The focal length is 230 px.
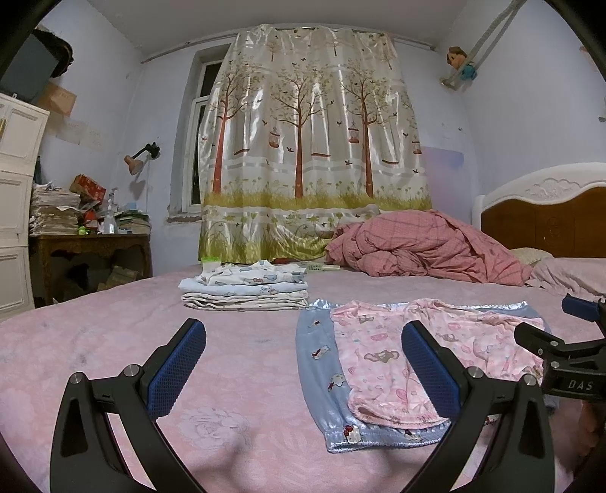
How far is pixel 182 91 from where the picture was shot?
1356 millimetres

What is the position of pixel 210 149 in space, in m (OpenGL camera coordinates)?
(-0.591, 0.669, -1.316)

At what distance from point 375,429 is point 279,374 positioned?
6.16 inches

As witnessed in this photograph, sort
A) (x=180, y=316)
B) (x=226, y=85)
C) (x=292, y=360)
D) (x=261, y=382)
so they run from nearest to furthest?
(x=261, y=382) < (x=292, y=360) < (x=180, y=316) < (x=226, y=85)

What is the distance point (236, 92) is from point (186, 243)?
107.6cm

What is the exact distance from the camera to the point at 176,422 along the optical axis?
0.510 ft

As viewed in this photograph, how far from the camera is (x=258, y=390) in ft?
0.767

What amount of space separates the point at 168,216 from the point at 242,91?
3.233 ft

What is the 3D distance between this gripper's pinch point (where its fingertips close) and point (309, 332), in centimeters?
28.0

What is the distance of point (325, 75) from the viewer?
1264 millimetres

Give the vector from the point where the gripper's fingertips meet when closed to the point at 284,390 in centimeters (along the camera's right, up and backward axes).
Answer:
(-2.0, -12.4, -10.5)

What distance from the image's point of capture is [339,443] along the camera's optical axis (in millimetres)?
136

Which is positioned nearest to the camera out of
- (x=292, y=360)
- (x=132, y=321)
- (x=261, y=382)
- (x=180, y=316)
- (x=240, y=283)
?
(x=261, y=382)

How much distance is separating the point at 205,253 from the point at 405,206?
1236mm

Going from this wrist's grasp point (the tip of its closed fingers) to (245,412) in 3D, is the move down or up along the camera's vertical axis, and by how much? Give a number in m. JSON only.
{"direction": "down", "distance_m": 0.127}

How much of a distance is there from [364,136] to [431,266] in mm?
899

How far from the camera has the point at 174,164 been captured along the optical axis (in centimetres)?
142.9

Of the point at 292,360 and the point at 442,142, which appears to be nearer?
the point at 292,360

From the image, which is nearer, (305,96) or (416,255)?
(416,255)

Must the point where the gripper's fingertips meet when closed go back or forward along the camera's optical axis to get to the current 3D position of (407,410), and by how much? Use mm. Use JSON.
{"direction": "forward", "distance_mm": 27}

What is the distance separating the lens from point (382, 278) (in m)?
0.928

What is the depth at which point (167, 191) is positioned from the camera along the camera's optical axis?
1.406 metres

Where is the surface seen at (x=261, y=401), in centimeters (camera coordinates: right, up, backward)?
(-4.4, -16.1, -21.4)

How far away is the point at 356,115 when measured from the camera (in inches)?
49.48

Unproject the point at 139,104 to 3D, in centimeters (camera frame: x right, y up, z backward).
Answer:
(-142.1, 129.7, -134.7)

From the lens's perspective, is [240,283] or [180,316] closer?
[180,316]

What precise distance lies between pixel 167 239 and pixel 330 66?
1.664 meters
